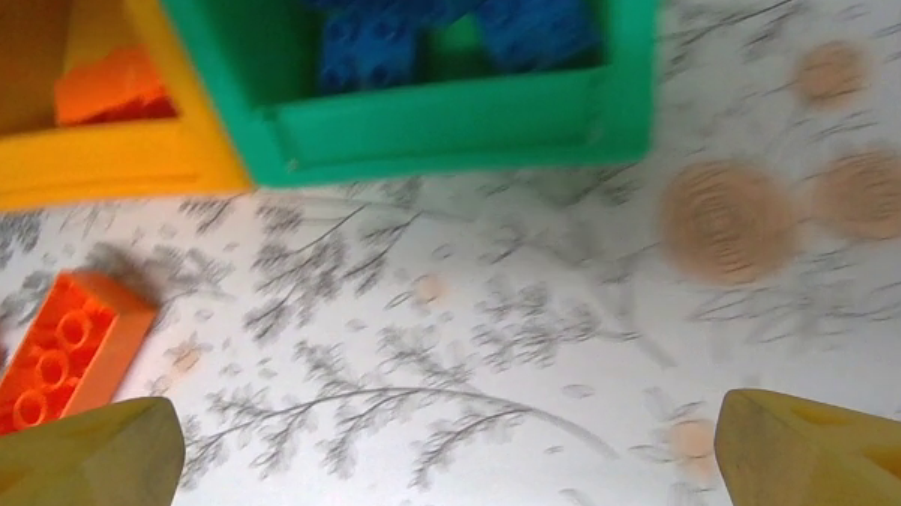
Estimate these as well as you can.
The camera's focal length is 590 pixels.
Quick check: is the hand left or right of the green plastic bin seen at [252, 38] in the frame?
Right.
Given the location of the orange-yellow bin seen at [42, 0], what camera-frame translation (left/right, up/down, forward/back) would bring the green plastic bin seen at [252, 38] to it? I need it in centimeters.
11.0 cm left; 3.5 cm up; 7.1 cm forward.
I'm trying to figure out the layout here. Is the red-orange plastic brick seen at [89, 327] on the left or the right of the green plastic bin seen at [252, 38] in the photo?
Left.
In the image, should the red-orange plastic brick seen at [89, 327] move up or down to reach the orange-yellow bin seen at [42, 0]?
Up.
